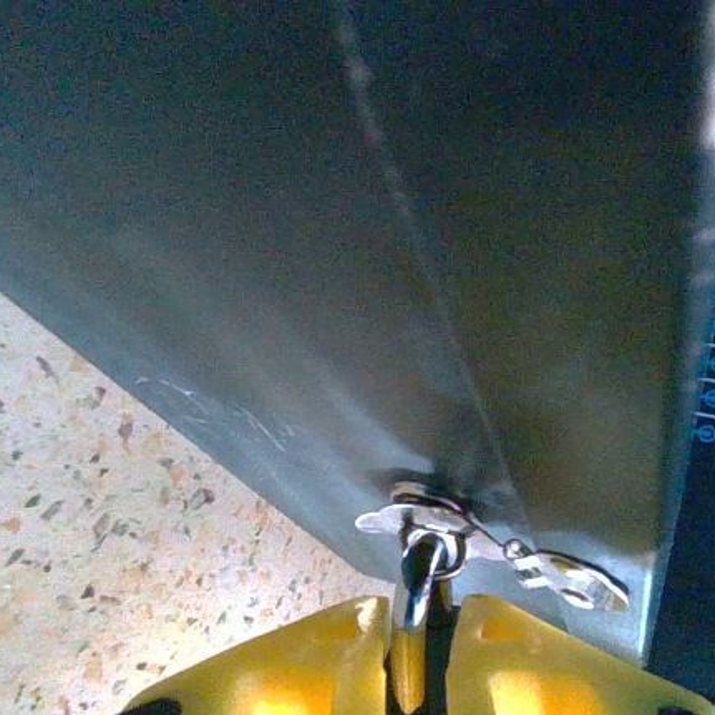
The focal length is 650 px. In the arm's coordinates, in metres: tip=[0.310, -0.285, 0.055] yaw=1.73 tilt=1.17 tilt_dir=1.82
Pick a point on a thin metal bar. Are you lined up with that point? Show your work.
Thin metal bar: at (408, 637)
Where the gripper would land if lowered straight down: (180, 558)
Error right in the image ~ -0.005 m (measured in the arm's xy plane; from this camera angle, the point appears right of the landing spot)
Error up in the image ~ 0.005 m (measured in the arm's xy plane; from this camera angle, the point appears below the landing spot)
Image right, in the arm's axes = (cos(yaw), sin(yaw)) = (cos(1.73), sin(1.73)) = (-0.159, 0.987)
Image up, in the arm's axes = (-sin(yaw), cos(yaw)) = (-0.987, -0.159)
Move = error right * image right + error up * image up = -0.005 * (-0.159, 0.987) + 0.005 * (-0.987, -0.159) = (-0.004, -0.006) m
New position = tip + move = (0.310, -0.285) + (-0.004, -0.006) = (0.306, -0.291) m
Distance to move = sqrt((-0.004)**2 + (-0.006)**2) = 0.007 m
Lined up (within 0.02 m)? 0.007 < 0.02, so yes
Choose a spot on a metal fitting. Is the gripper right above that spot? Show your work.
Metal fitting: at (425, 500)
Where the gripper would land if lowered straight down: (180, 558)
Error right in the image ~ 0.012 m
Error up in the image ~ 0.015 m
Image right, in the arm's axes = (cos(yaw), sin(yaw)) = (cos(1.73), sin(1.73)) = (-0.159, 0.987)
Image up, in the arm's axes = (-sin(yaw), cos(yaw)) = (-0.987, -0.159)
Move = error right * image right + error up * image up = 0.012 * (-0.159, 0.987) + 0.015 * (-0.987, -0.159) = (-0.017, 0.009) m
New position = tip + move = (0.310, -0.285) + (-0.017, 0.009) = (0.293, -0.276) m
Distance to move = sqrt((-0.017)**2 + 0.009**2) = 0.019 m
Lined up (within 0.02 m)? 0.019 < 0.02, so yes
